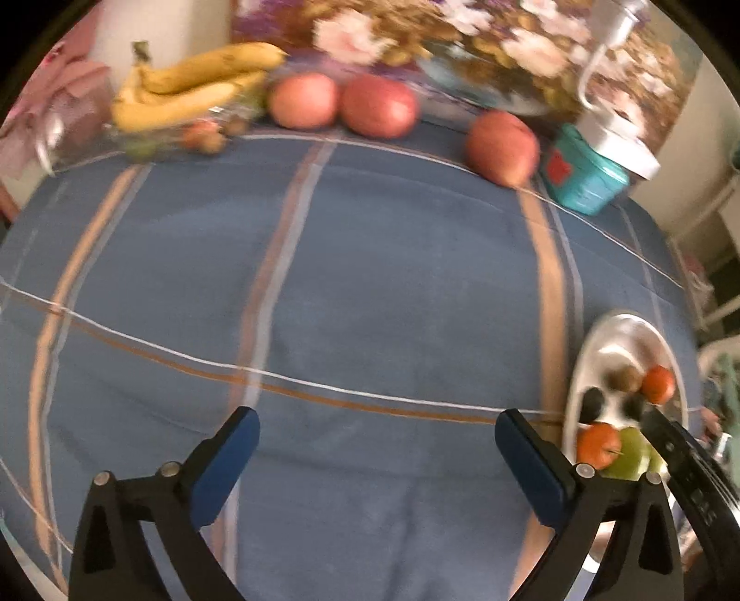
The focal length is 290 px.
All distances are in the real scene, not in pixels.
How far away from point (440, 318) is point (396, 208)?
0.294 feet

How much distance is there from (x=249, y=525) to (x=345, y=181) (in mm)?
243

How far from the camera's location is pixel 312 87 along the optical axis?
0.627 feet

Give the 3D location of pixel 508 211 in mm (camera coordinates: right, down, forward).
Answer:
(119, -100, 217)

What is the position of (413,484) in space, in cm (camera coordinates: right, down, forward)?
(2.2, 8.8, 13.8)

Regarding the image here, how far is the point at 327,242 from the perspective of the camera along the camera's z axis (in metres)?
0.183

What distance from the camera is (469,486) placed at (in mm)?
141

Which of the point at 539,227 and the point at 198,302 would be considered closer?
the point at 198,302

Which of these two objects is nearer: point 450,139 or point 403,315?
point 403,315

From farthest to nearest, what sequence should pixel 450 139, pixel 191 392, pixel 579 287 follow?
pixel 450 139, pixel 579 287, pixel 191 392

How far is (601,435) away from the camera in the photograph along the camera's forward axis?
13.9 centimetres

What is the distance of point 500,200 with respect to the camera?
0.222 metres

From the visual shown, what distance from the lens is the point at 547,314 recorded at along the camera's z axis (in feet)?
0.608

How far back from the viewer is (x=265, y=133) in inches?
8.70

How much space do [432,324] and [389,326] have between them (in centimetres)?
2.7

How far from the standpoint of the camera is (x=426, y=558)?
122mm

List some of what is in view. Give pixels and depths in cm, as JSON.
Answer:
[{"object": "bowl", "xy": [614, 330], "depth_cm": 17.4}]

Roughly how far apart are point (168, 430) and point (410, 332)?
0.160m
